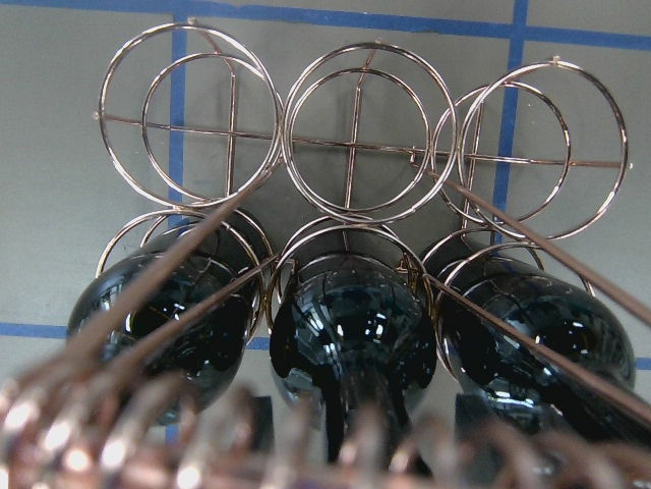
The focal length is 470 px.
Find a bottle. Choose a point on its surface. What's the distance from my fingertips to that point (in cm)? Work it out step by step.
Where the fingertips would meet: at (363, 418), depth ≈ 16.0 cm
Bottle: at (353, 341), depth ≈ 17.0 cm
Forward = object depth − fingertip depth = 17.0 − 16.0 = 1.0 cm
Right of the fingertips ≈ -0.3 cm
Down from the fingertips ≈ -2.4 cm
Distance = √(forward² + right² + down²) = √(1.0² + (-0.3)² + (-2.4)²) = 2.6 cm
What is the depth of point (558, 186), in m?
0.290
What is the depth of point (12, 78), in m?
0.327
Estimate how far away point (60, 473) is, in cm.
11.5
